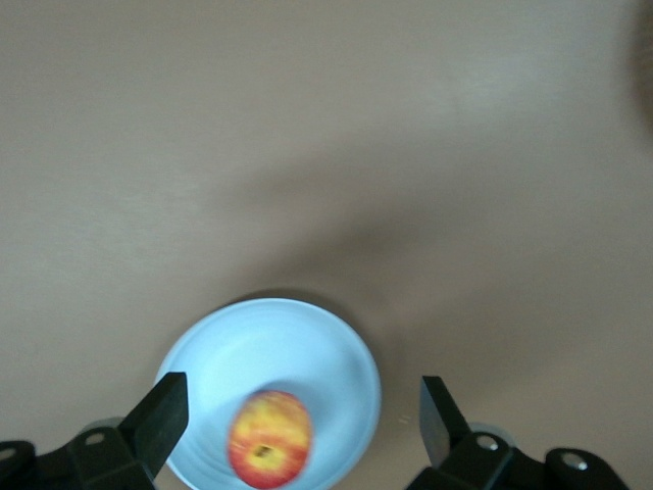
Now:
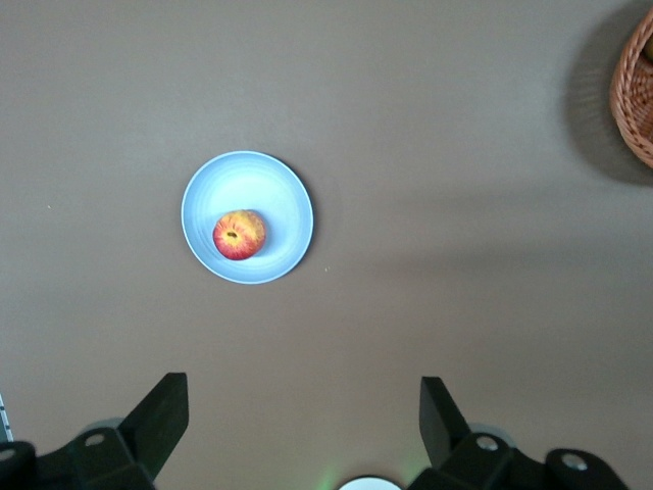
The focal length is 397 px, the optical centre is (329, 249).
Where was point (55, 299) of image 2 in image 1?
out of view
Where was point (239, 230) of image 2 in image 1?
[273, 441]
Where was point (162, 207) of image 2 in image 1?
hidden
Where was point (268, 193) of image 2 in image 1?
[290, 348]
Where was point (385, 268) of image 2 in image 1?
[485, 390]
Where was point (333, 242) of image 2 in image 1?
[404, 382]
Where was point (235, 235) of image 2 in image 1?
[269, 450]
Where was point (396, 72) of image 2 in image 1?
[429, 114]
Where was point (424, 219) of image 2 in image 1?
[520, 305]
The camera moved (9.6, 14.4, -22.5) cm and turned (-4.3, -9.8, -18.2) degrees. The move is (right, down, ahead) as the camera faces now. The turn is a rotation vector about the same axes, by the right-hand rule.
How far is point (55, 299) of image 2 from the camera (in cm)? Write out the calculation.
Same point in image 1: out of view, so can't triangulate
Estimated depth ≈ 66.7 cm
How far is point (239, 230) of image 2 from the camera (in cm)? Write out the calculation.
Same point in image 1: (273, 441)
Lens distortion: small
Corrected for the turn = (273, 441) rotated by (4.3, 9.8, 18.2) degrees = (291, 387)
Parallax in y = 387 - 230 = 157 px
Pixels from centre = 387 - 249 = 138 px
Depth = (focal length × move down - pixels from centre × move ahead) / parallax = (397 × 14.4 - 138 × (-22.5)) / 157 = (5716.8 - (-3105)) / 157 = 8821.8 / 157 = 56.2 cm
